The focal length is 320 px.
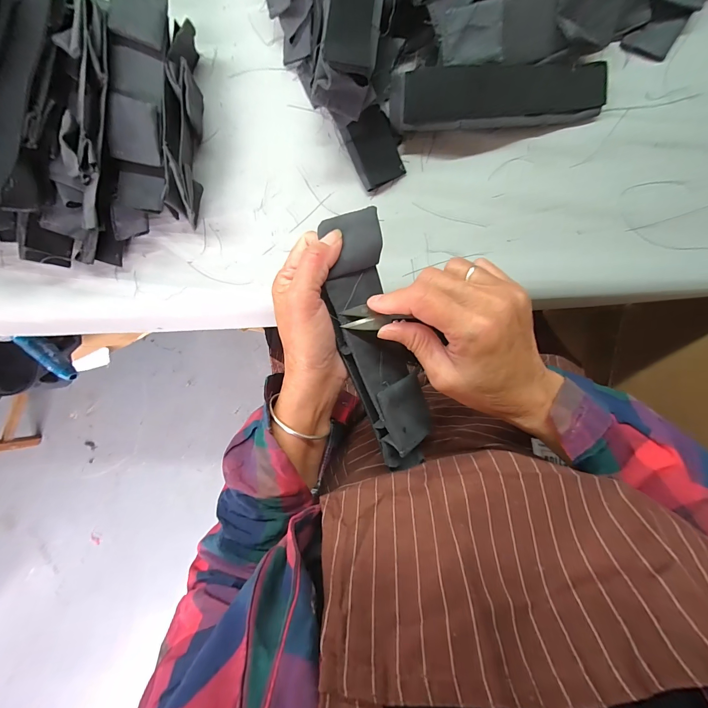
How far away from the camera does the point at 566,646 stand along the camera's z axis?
0.139 meters

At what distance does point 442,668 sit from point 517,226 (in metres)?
0.341

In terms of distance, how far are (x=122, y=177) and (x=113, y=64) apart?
0.094m

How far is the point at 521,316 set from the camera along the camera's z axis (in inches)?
7.67

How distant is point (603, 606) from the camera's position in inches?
5.54

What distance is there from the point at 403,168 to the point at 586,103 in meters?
0.172

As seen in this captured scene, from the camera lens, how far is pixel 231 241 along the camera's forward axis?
35.4 centimetres

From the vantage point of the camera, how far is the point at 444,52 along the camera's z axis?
28.1 centimetres

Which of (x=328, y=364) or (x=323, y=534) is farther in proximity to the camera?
(x=328, y=364)

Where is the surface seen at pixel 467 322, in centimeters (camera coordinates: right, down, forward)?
(6.4, -1.8, 18.0)

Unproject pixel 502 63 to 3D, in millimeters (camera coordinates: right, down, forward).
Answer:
(132, -259, 282)

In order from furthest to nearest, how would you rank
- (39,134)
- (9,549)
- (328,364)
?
(9,549), (39,134), (328,364)

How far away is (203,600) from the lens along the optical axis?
0.747 ft

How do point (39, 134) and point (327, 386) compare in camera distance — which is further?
point (39, 134)

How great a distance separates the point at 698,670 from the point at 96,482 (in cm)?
163.7

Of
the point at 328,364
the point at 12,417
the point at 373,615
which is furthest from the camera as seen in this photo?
the point at 12,417

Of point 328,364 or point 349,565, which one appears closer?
point 349,565

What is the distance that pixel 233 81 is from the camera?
35.2 cm

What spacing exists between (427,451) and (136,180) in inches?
15.83

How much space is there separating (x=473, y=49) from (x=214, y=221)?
0.298 m

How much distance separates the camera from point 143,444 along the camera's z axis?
123.7cm

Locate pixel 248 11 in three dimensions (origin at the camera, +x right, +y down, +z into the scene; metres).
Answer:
(-0.115, -0.373, 0.345)

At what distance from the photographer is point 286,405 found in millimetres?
239
